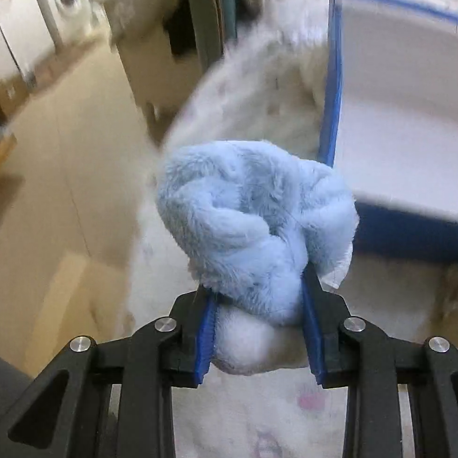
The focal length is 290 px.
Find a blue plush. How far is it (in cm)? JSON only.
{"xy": [250, 210], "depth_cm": 9.4}
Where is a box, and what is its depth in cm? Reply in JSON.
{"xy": [453, 134], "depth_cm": 31.8}
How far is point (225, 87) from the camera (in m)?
0.406
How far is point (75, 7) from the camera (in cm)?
190.9
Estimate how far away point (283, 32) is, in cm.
52.6
